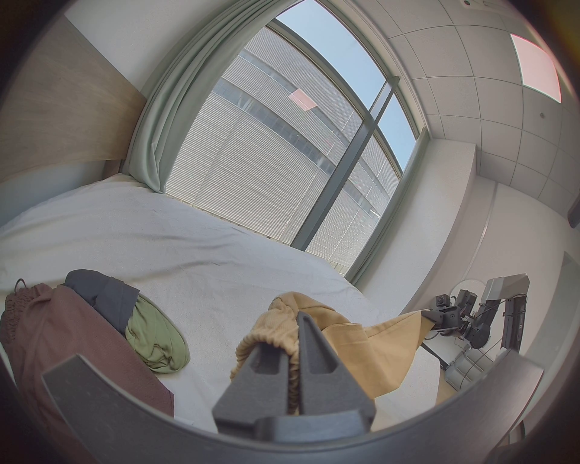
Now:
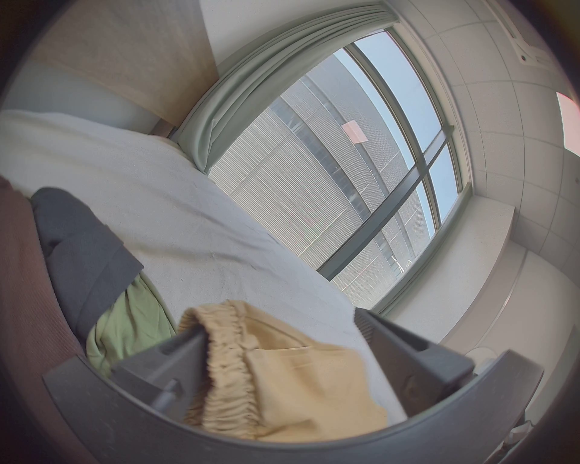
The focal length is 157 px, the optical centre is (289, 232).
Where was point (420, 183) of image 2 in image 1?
[372, 137]
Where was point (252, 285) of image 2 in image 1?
[216, 278]
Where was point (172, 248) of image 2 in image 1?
[152, 272]
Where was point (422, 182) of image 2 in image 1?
[373, 135]
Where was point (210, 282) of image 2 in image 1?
[183, 285]
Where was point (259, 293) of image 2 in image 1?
[223, 282]
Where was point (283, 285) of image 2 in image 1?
[246, 270]
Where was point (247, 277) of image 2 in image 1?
[211, 273]
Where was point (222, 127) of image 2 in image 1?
[163, 146]
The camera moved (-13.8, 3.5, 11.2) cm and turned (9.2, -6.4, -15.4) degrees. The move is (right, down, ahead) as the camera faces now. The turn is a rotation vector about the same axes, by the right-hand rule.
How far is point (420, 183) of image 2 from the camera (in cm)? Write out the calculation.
In image 1: (372, 137)
Lens distortion: too large to triangulate
Depth by eye ≈ 143.0 cm
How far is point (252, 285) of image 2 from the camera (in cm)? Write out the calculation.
In image 1: (216, 278)
Lens distortion: too large to triangulate
Depth by eye ≈ 35.8 cm
